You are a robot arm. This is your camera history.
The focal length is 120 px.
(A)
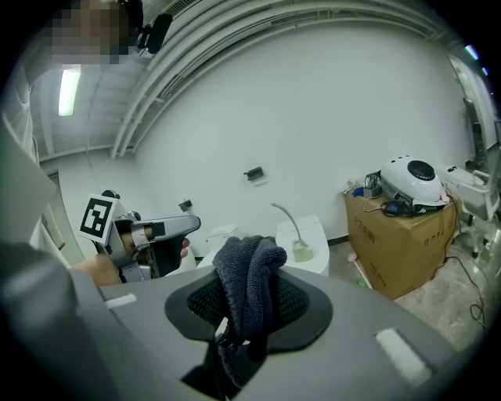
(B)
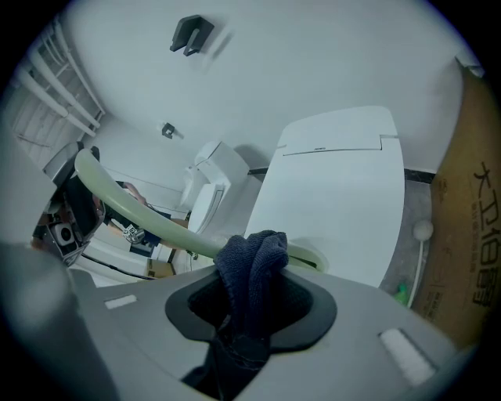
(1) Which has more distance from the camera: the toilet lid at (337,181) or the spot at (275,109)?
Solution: spot at (275,109)
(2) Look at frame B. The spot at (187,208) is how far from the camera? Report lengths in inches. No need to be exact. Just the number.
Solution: 66
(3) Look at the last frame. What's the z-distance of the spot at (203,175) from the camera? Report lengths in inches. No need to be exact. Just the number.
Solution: 68
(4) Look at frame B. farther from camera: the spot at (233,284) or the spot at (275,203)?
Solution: spot at (275,203)
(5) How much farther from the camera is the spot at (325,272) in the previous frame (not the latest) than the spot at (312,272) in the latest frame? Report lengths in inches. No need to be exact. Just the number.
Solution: 19
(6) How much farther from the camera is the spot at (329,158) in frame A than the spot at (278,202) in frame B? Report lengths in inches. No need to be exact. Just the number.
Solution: 24
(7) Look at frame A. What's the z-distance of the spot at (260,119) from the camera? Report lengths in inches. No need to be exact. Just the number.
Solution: 41
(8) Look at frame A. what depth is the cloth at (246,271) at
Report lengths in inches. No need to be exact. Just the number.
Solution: 3
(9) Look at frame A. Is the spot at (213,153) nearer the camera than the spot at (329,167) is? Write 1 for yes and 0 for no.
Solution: 0
